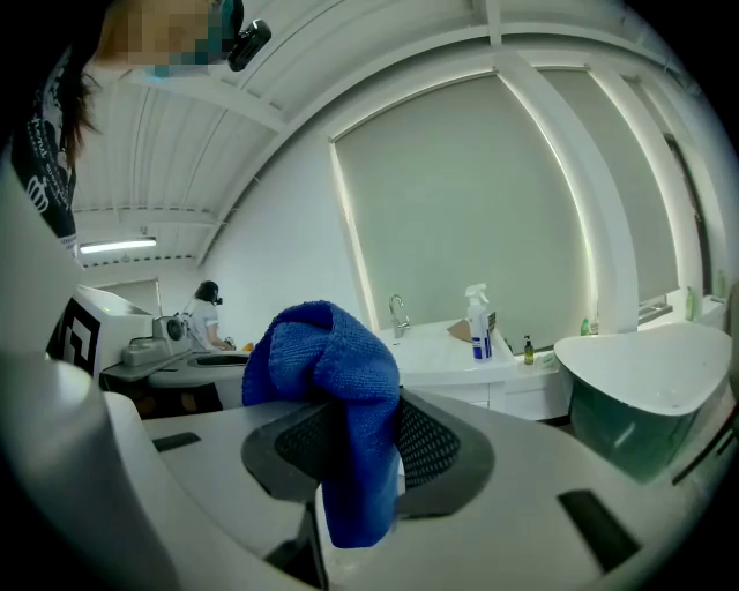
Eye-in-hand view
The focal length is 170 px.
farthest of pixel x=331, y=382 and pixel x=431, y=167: Pixel x=431, y=167
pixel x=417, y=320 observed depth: 1.22 m
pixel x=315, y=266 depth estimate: 1.40 m
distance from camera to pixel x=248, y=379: 0.09 m
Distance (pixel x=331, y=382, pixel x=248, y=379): 0.06 m
